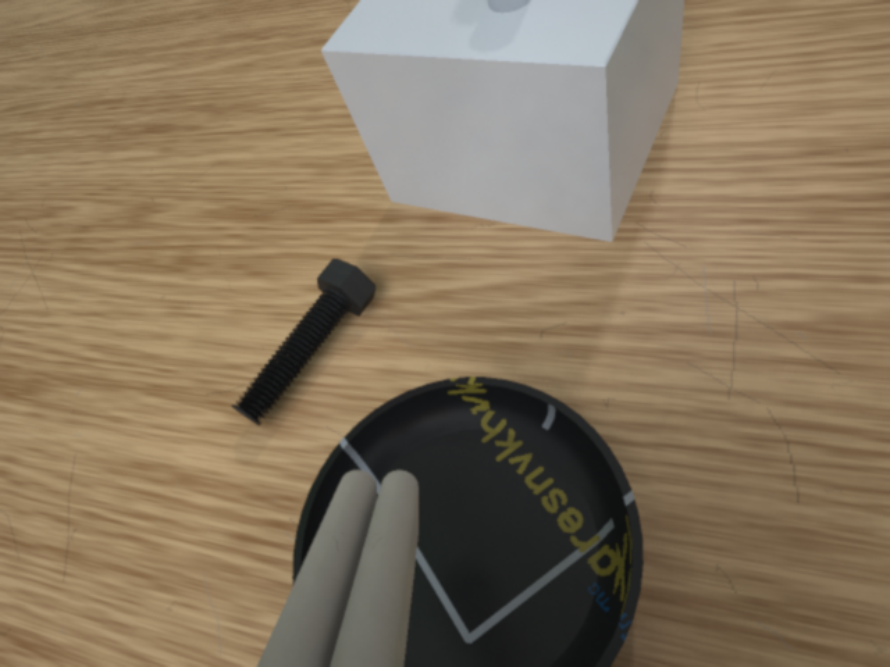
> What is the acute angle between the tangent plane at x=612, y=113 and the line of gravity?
0 degrees.
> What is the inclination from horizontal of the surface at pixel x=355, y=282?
59 degrees.
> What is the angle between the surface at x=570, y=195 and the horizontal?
90 degrees.
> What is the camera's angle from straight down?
35 degrees.
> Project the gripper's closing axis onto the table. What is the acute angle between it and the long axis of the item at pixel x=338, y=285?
57 degrees.
